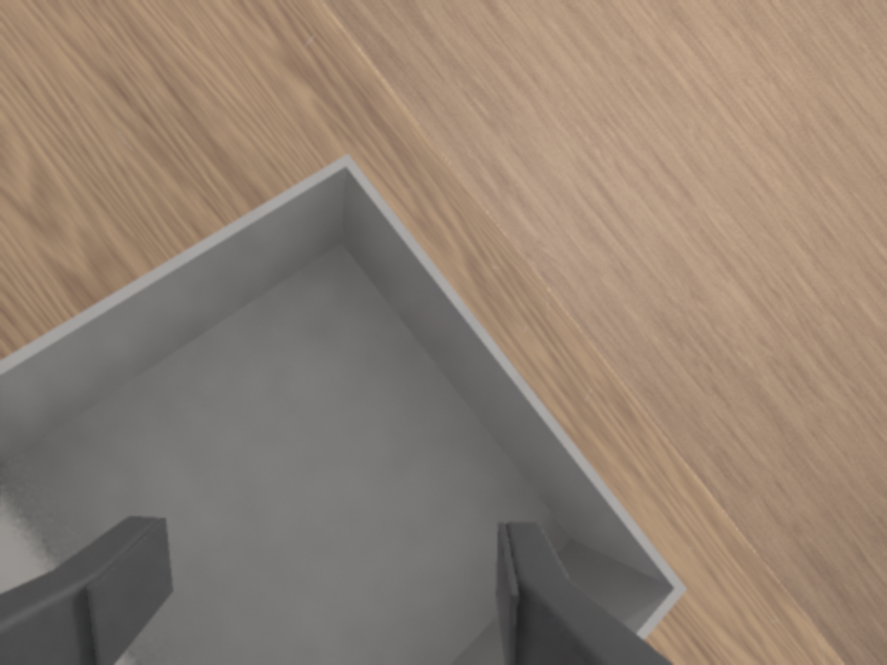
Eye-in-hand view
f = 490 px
### If I want the jaws centered on pixel 453,574 vertically in the wrist view, how far up or down do I go, in inches?
Down 4.3 inches

### In the end effector's frame, what is the left/right and up/down move toward pixel 80,241, in inches?
Left 6.4 inches / up 2.4 inches

### Out of the bin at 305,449 and pixel 85,506, which is closer to the end effector?
The bin

